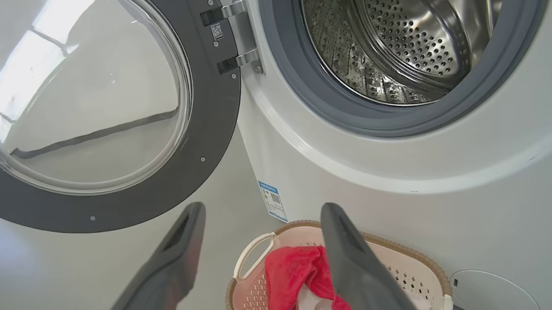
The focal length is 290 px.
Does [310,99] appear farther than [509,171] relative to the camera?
Yes

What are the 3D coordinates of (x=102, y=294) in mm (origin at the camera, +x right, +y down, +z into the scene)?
(-393, 316, 616)

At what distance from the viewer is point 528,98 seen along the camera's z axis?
0.265m

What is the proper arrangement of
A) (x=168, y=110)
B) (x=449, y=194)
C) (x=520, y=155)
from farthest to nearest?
(x=168, y=110) → (x=449, y=194) → (x=520, y=155)

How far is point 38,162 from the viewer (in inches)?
13.99

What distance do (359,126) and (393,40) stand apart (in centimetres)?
32.6

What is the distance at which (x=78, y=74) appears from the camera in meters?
0.345

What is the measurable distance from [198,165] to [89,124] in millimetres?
171

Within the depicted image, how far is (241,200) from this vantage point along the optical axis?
81.5 centimetres

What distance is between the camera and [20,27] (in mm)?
303

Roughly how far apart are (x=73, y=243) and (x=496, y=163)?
3.270 ft

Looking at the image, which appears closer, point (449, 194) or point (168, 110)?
point (449, 194)

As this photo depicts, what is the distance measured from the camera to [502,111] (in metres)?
0.285

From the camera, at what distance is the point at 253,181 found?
88.7cm

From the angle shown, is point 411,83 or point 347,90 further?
point 411,83

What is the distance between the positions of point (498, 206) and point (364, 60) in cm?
41.2

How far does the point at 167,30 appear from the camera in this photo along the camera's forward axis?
1.251ft

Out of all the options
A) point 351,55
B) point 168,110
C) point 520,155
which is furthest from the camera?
point 351,55

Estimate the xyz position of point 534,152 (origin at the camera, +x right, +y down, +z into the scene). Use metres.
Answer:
(0.233, -0.002, 0.274)

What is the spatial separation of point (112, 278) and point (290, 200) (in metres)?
0.466

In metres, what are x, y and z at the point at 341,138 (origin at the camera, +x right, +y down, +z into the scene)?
(0.096, -0.024, 0.444)

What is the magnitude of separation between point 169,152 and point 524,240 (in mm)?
451

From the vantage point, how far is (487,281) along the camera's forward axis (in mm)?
370
